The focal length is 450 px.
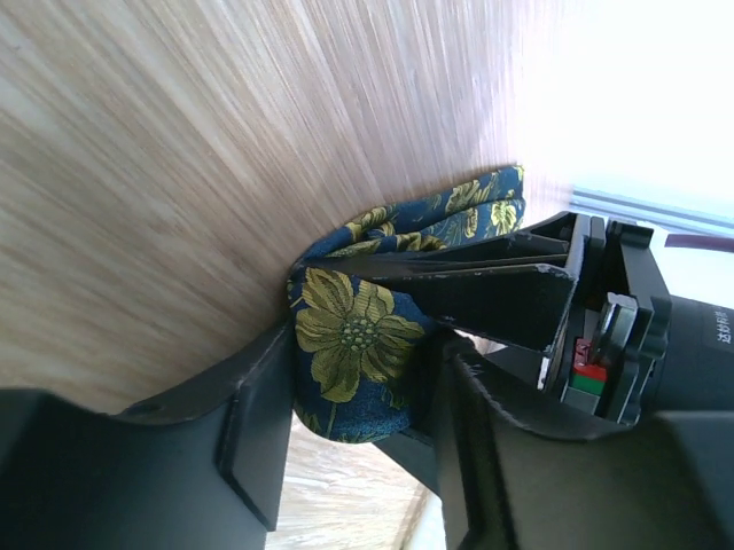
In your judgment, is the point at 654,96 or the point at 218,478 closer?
the point at 218,478

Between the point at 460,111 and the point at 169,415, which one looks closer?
the point at 169,415

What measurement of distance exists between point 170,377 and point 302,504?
0.123m

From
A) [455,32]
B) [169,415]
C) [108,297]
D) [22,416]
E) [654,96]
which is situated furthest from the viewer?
[654,96]

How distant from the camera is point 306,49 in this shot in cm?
12.0

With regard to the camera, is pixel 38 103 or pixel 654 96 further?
pixel 654 96

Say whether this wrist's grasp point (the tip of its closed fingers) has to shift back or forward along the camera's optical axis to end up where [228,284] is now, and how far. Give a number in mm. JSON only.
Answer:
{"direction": "back", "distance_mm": 28}

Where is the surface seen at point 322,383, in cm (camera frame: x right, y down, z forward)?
(-1.3, 3.1, 12.6)

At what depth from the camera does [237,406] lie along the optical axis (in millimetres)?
79

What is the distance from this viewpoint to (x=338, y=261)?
0.462 feet

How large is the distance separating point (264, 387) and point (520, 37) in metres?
0.268

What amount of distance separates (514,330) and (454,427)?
0.030 metres

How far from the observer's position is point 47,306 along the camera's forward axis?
0.271 ft

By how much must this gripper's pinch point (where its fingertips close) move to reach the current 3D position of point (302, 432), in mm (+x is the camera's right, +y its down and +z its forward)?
(-25, 47, 35)

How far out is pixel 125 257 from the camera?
9.3cm

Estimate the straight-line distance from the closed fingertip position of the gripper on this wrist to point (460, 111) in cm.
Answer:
13.5

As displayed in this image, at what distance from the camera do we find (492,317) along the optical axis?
0.117m

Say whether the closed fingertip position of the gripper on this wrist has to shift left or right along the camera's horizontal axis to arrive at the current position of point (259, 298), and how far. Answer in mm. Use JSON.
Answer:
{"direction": "left", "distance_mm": 30}

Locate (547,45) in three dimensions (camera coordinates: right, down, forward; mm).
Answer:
(133, -171, 331)

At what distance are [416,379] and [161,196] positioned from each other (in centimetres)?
8.5

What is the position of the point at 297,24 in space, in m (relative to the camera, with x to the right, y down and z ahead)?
(-0.018, -0.064, 0.115)

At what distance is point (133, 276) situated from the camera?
0.096 metres

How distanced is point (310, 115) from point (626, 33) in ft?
1.803

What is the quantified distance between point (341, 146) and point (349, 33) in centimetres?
3.3

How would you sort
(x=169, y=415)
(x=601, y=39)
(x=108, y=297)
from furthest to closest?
1. (x=601, y=39)
2. (x=108, y=297)
3. (x=169, y=415)

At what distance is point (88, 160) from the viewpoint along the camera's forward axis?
0.266ft

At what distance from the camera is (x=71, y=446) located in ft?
0.127
